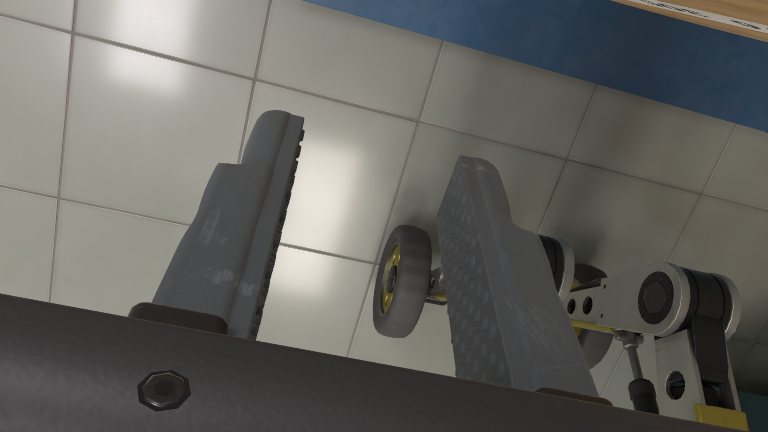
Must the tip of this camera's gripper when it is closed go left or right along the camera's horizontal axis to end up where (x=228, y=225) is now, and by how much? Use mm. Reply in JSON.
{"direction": "left", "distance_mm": 23}

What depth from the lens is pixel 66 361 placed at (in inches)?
2.25

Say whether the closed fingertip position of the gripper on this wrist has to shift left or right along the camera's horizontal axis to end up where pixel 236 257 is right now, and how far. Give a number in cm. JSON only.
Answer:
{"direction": "left", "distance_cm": 2.0}

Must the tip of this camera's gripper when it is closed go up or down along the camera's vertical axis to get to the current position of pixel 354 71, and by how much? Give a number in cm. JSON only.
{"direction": "up", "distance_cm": 24.4}

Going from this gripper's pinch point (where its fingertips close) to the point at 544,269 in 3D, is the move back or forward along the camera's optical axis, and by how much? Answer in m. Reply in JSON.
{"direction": "back", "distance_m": 0.037}

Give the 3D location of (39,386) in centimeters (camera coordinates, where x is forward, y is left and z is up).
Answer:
(5.4, 3.1, -1.5)

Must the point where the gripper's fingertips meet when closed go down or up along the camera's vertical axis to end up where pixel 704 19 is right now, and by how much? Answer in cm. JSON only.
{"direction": "up", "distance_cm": 12.1}

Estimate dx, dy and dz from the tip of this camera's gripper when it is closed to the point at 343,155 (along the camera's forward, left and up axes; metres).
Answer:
(0.984, 0.073, 0.101)

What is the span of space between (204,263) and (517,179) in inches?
44.68

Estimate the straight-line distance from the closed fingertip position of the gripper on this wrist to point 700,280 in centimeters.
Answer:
76.1

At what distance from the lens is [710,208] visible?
1.251 metres

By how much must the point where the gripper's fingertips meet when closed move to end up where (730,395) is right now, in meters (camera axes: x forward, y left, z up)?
(0.585, -0.423, -0.229)

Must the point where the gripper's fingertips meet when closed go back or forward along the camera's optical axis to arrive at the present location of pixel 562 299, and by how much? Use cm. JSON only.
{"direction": "forward", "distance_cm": 58.7}

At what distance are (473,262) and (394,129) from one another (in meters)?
1.021

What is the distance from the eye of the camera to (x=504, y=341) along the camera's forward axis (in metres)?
0.096

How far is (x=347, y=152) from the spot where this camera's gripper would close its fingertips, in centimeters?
99.0

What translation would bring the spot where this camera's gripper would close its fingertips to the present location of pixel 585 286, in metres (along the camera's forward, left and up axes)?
(0.879, -0.344, -0.131)

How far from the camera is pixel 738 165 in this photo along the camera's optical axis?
3.996 ft

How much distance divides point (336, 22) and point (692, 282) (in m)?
0.686

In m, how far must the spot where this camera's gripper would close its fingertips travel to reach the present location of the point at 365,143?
0.987
